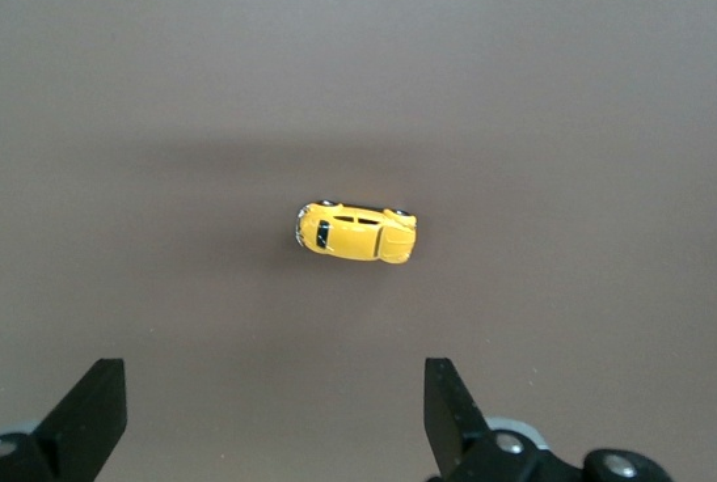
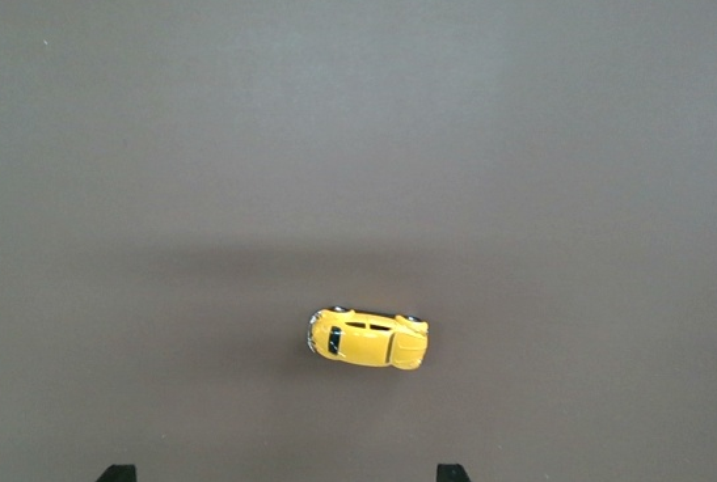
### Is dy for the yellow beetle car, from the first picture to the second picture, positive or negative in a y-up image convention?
negative

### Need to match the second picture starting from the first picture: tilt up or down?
up

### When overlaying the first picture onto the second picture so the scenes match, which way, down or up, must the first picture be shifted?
down

